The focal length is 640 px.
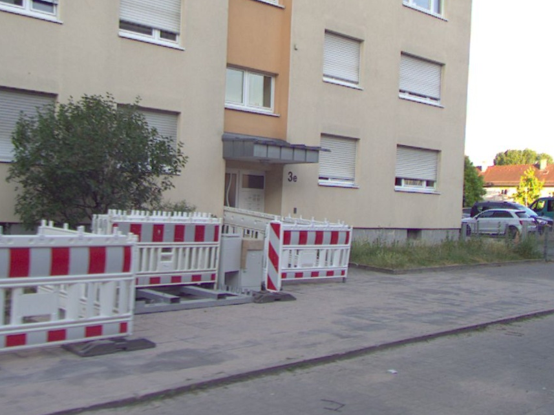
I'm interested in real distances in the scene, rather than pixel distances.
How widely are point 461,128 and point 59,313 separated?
18.0 m

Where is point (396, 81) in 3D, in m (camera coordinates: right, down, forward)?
(3.54, -3.66, 20.16)

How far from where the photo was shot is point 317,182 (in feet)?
58.5

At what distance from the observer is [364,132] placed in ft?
62.9

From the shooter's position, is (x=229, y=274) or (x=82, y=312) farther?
(x=229, y=274)

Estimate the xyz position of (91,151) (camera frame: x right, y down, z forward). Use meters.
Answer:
(-3.00, -0.88, 10.13)

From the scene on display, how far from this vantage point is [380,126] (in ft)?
64.5

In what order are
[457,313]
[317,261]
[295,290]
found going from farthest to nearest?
1. [317,261]
2. [295,290]
3. [457,313]

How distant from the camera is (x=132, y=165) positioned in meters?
11.2

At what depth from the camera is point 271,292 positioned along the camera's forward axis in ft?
32.0

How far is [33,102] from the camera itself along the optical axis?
1214 centimetres

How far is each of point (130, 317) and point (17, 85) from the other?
6347mm

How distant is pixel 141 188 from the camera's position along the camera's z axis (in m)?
11.7

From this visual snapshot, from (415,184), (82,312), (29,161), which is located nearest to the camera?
(82,312)

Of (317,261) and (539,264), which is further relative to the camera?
(539,264)

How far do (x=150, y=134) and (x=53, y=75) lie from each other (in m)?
2.65

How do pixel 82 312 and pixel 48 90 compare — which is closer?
pixel 82 312

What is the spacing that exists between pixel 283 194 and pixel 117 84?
18.1ft

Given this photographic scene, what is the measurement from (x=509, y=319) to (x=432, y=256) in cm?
751

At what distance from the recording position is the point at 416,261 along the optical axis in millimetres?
16353

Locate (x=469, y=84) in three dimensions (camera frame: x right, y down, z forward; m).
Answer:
(6.44, -4.00, 22.99)

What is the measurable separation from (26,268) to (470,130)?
20046 millimetres

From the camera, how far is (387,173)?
2002 centimetres
